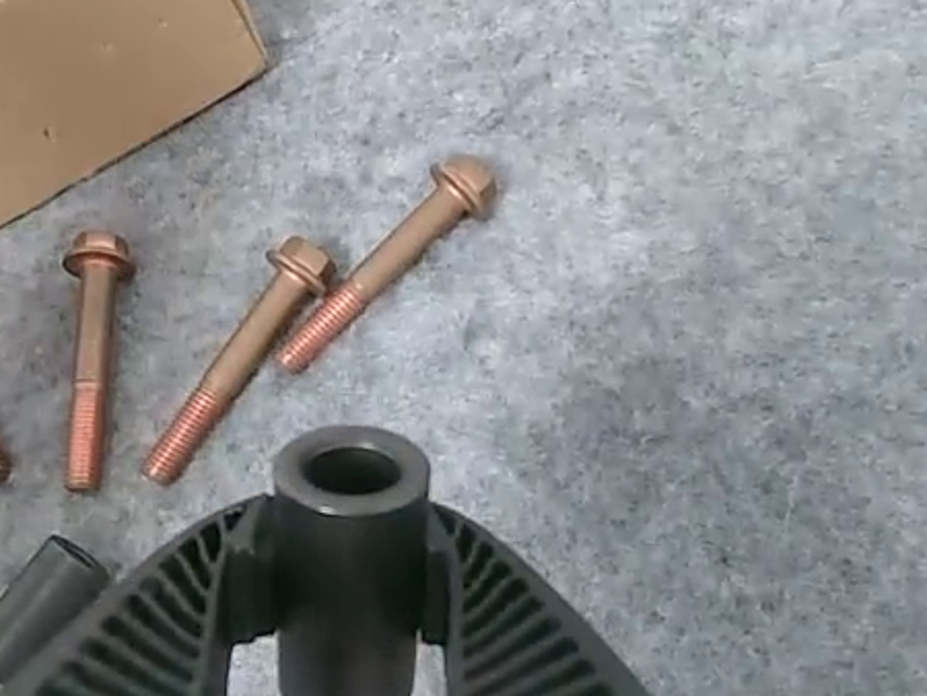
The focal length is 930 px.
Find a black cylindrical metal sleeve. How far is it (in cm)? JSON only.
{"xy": [347, 515], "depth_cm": 10.1}
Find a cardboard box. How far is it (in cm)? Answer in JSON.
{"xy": [7, 31], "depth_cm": 24.3}
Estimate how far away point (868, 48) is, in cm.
25.0
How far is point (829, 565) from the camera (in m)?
0.204
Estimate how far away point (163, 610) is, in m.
0.102
